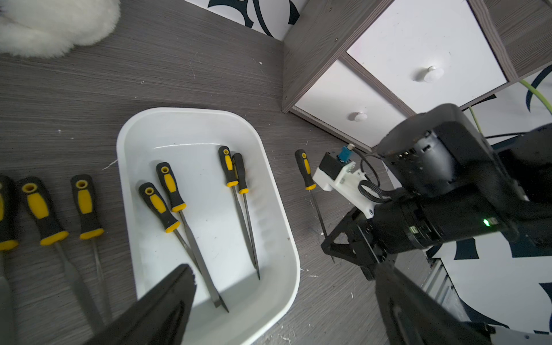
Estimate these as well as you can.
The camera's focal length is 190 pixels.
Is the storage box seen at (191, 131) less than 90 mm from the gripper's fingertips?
no

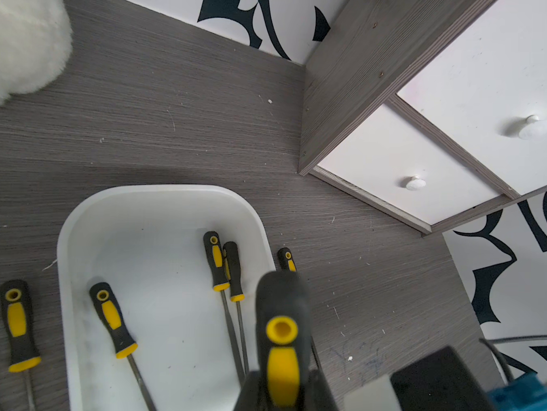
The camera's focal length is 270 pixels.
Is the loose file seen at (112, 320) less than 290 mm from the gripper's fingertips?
yes

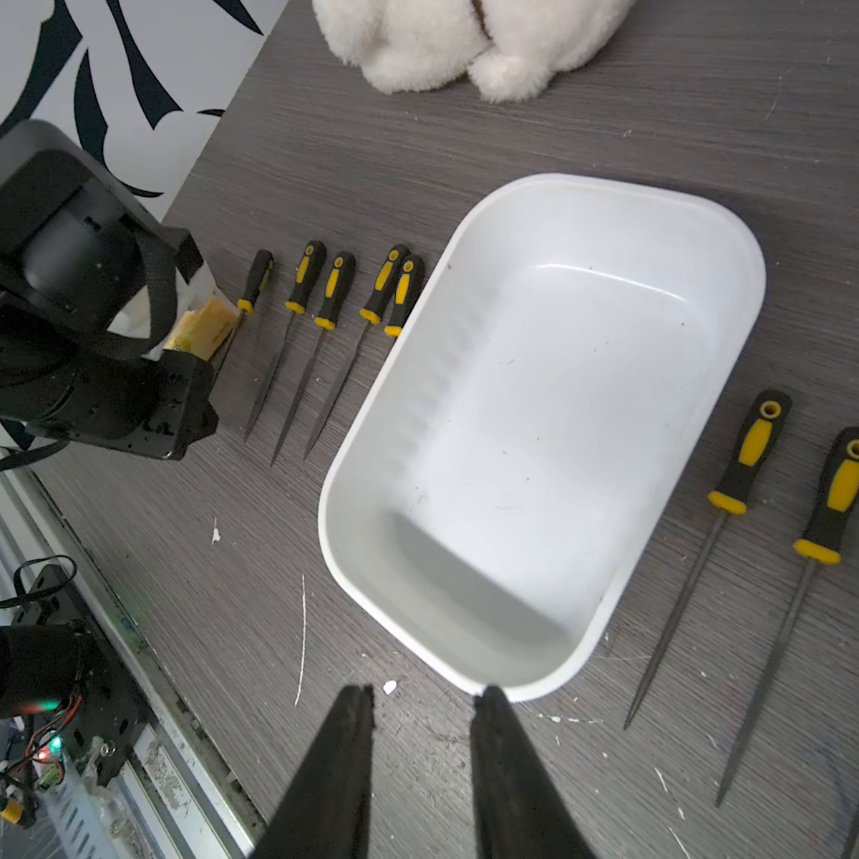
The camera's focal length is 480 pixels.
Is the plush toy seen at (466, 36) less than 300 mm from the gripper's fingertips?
no

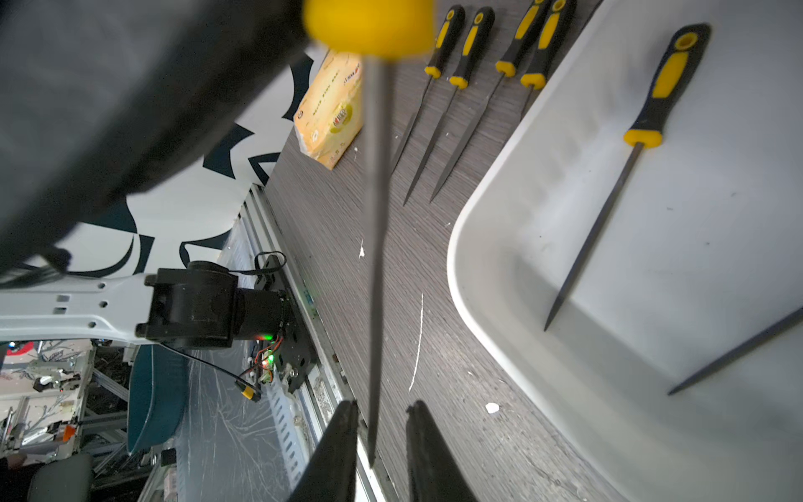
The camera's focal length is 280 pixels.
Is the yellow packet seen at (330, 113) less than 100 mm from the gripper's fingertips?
no

